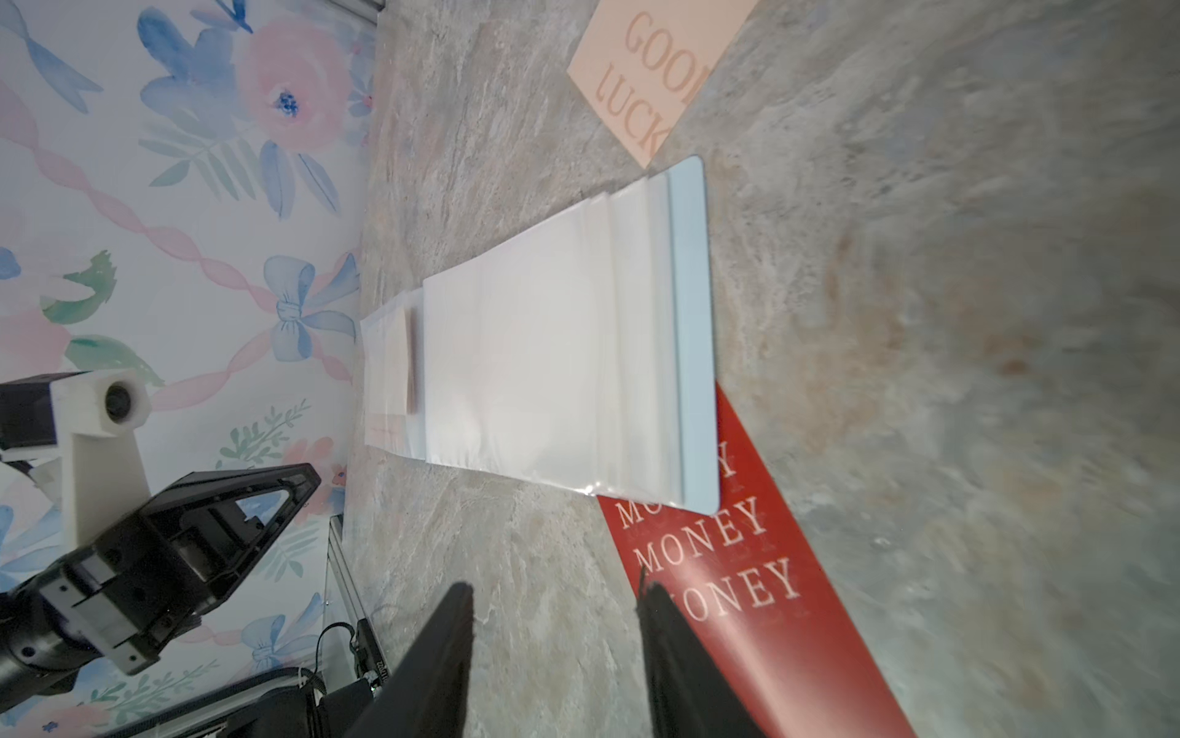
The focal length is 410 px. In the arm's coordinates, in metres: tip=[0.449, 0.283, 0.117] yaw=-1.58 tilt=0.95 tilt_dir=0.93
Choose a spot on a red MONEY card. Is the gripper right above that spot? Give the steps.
Red MONEY card: at (733, 574)
Spot straight below the gripper: (761, 515)
Error right in the image ≈ -0.012 m
Error up in the image ≈ -0.025 m
Image right, in the arm's axes = (cos(yaw), sin(yaw)) = (cos(-1.58), sin(-1.58)) = (-0.009, -1.000)
Image up, in the arm's axes = (-sin(yaw), cos(yaw)) = (1.000, -0.009)
Move = error right × image right + error up × image up = -0.012 × (-0.009, -1.000) + (-0.025) × (1.000, -0.009) = (-0.025, 0.012) m
New position = tip + move = (0.449, 0.283) + (-0.025, 0.012) = (0.424, 0.295) m
Length of the move = √((-0.025)² + 0.012²) = 0.028 m
Lined up (within 0.02 m)? 0.028 ≥ 0.02, so no
